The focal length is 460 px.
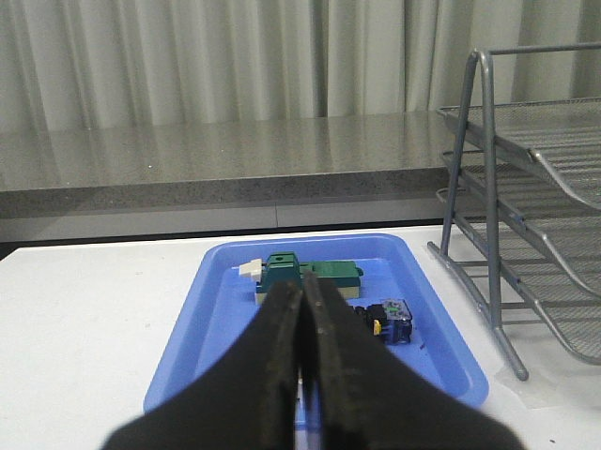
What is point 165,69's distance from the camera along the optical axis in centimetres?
125.3

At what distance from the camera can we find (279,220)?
0.75 meters

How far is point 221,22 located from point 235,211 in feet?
2.25

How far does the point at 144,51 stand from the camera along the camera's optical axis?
1.22m

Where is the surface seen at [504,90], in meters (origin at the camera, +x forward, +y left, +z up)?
(1.251, -0.549, 0.307)

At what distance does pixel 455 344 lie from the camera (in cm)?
40.1

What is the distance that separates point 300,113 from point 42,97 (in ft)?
2.28

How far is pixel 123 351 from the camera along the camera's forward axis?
1.558ft

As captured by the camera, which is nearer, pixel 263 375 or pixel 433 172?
pixel 263 375

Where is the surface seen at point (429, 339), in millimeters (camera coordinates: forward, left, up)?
(442, -123, -130)

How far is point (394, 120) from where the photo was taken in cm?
114.9

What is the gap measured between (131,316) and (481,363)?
0.38m

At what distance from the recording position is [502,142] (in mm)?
414

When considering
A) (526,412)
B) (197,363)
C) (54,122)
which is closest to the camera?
(526,412)

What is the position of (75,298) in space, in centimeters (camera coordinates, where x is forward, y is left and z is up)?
(58.4, 28.4, -11.9)

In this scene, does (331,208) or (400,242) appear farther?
(331,208)

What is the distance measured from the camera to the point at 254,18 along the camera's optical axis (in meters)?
1.18

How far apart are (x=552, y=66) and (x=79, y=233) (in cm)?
122.5

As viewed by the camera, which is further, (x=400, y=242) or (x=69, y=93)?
(x=69, y=93)

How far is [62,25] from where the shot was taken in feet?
4.04

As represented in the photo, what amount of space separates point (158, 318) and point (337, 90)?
0.89 m

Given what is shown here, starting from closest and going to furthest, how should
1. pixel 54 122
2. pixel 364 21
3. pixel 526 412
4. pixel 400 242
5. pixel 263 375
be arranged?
pixel 263 375, pixel 526 412, pixel 400 242, pixel 364 21, pixel 54 122

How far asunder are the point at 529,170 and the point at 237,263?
38.6 cm
